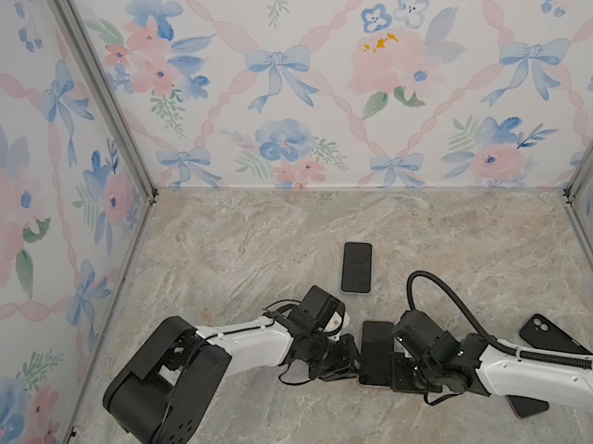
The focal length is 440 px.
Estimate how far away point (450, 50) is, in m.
0.96
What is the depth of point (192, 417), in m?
0.46
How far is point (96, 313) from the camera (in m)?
1.01
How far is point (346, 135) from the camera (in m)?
1.13
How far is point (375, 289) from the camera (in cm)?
103.8
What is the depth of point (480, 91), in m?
1.03
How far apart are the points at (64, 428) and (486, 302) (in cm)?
92.8
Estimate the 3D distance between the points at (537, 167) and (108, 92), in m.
1.09
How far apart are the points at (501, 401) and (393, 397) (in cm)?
21.2
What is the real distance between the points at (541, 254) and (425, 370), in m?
0.55
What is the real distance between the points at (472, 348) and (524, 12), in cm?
69.7
